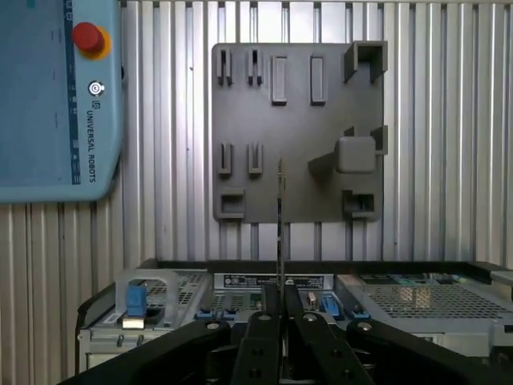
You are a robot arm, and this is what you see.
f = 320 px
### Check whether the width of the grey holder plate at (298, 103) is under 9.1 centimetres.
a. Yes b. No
b.

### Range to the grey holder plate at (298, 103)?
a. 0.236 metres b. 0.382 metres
b.

